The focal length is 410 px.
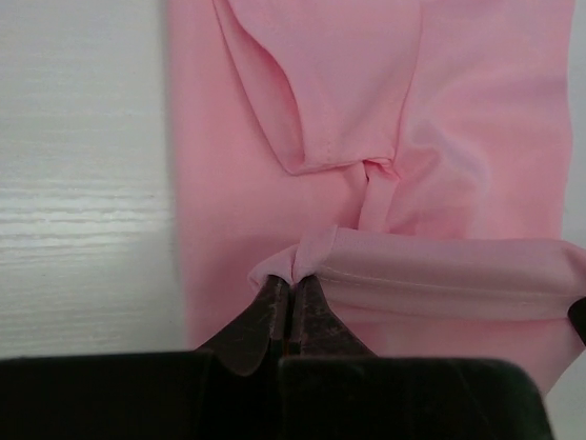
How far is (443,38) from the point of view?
21.4 centimetres

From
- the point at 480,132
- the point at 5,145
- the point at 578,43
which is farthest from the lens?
the point at 578,43

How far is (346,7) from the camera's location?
7.74 inches

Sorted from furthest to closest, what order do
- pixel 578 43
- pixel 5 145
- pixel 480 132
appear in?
pixel 578 43 → pixel 480 132 → pixel 5 145

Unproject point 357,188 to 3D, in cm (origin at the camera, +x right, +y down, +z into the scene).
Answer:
(3.2, -1.5, 20.1)

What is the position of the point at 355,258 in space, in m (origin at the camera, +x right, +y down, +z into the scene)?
(0.025, 0.015, 0.164)

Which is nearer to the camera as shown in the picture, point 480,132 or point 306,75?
point 306,75

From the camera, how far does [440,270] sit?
0.172m

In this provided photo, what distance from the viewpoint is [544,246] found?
0.586 ft

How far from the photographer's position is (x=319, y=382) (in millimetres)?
32

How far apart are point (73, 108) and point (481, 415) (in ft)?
0.620

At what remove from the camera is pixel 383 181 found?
202 mm

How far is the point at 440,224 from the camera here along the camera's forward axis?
0.685 feet

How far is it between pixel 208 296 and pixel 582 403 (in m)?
0.237

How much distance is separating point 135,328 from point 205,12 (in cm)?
14.3

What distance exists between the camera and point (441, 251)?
0.569 ft

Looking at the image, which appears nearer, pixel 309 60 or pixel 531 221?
pixel 309 60

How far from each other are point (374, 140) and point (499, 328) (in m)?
0.107

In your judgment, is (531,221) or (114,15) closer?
(114,15)

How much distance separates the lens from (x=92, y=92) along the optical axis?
0.177 m

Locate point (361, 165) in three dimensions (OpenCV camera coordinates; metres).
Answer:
(0.033, -0.026, 0.200)

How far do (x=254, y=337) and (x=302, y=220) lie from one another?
10.9 centimetres

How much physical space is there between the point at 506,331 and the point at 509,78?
13.9 centimetres
